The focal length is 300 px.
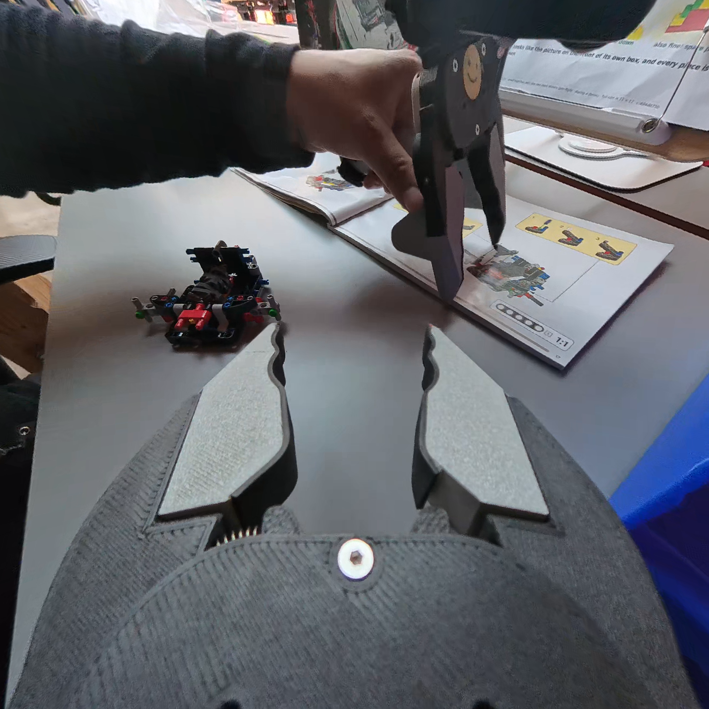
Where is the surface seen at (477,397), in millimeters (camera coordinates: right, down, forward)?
(37, 13, 90)

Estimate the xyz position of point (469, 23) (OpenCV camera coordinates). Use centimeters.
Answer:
(5.8, -16.8, 15.1)

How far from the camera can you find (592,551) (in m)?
0.055

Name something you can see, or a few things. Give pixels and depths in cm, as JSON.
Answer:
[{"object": "chair armrest", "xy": [27, 253], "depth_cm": 36.8}, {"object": "booklet", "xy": [575, 276], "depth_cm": 26.2}, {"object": "white round-based stand", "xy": [598, 153], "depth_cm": 40.6}, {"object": "partly built lego model", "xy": [209, 299], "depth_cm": 23.4}, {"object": "blue bin", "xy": [675, 479], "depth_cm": 8.4}, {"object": "grey table", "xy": [345, 268], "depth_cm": 29.3}]

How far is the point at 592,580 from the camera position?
2.00 inches

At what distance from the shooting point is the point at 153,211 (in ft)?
1.281

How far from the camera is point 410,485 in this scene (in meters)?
0.167

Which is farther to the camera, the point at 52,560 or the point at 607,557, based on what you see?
the point at 52,560

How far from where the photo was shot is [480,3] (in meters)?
0.143

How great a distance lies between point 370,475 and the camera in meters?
0.171

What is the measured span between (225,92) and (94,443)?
25.0 centimetres

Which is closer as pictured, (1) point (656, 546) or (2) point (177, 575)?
(2) point (177, 575)

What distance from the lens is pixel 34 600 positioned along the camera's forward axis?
5.68 inches

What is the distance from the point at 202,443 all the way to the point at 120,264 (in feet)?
1.137

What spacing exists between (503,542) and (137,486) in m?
0.076

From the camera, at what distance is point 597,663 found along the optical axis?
40mm

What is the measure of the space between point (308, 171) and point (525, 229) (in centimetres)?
30.6

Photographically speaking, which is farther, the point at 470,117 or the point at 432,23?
the point at 470,117
